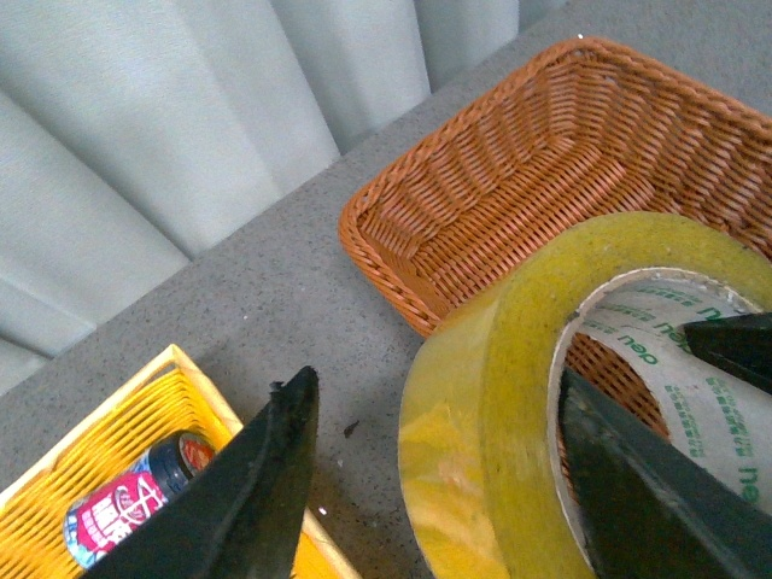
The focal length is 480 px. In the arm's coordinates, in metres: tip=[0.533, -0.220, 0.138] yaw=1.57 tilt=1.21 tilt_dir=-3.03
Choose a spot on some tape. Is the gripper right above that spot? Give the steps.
Tape: pixel (484, 485)
Spot straight below the gripper: (434, 384)
Error right in the picture ≈ 0.008 m
Error up in the picture ≈ -0.023 m
Picture right, in the arm's axes = (cos(yaw), sin(yaw)) = (cos(1.57), sin(1.57)) = (0.001, 1.000)
Picture up, in the arm's axes = (-sin(yaw), cos(yaw)) = (-1.000, 0.001)
Move = error right · picture right + error up · picture up = 0.008 · (0.001, 1.000) + (-0.023) · (-1.000, 0.001) = (0.023, 0.008) m
Target = tip + move = (0.533, -0.220) + (0.023, 0.008) = (0.556, -0.212) m
Distance to move = √(0.023² + 0.008²) = 0.024 m
Lined up (within 0.02 m)? 0.024 ≥ 0.02, so no
